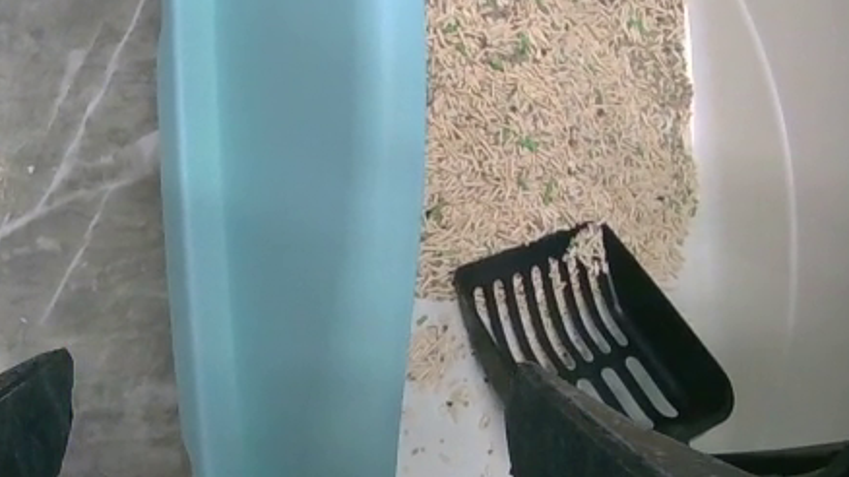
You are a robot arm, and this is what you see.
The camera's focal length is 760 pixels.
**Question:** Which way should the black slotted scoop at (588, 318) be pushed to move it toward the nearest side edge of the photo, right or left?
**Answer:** Right.

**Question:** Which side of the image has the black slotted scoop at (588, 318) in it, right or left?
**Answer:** Right.

